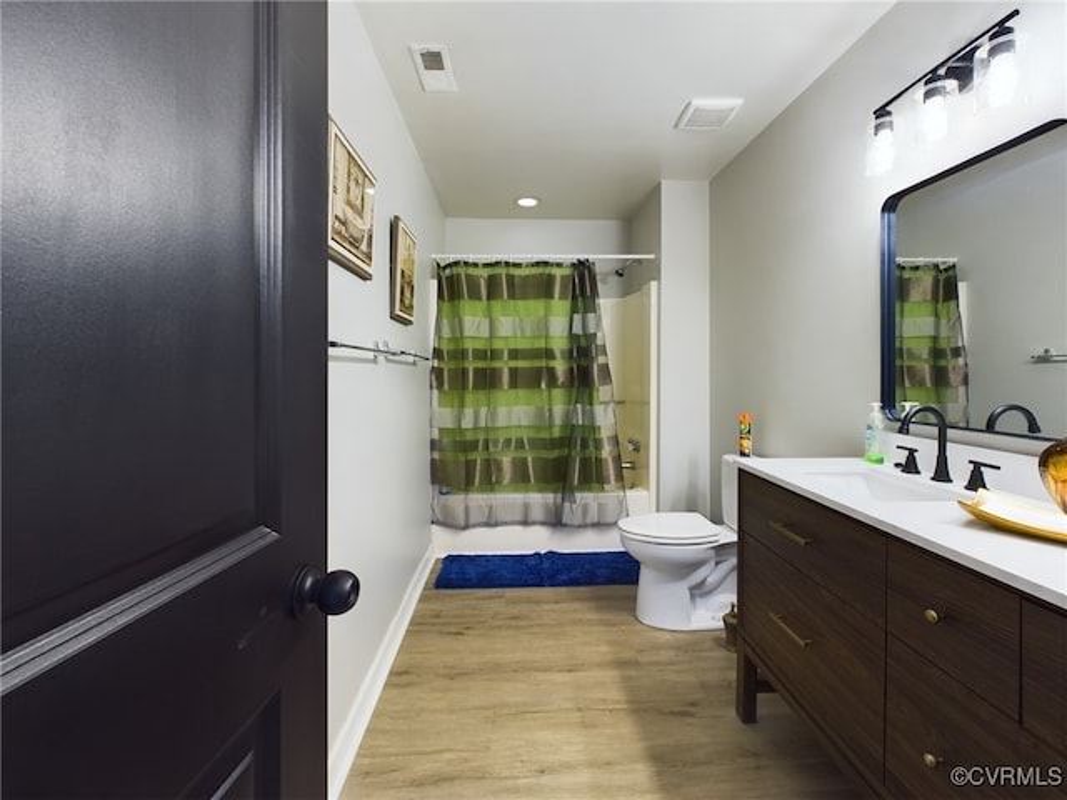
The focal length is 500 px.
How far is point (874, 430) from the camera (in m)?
1.608
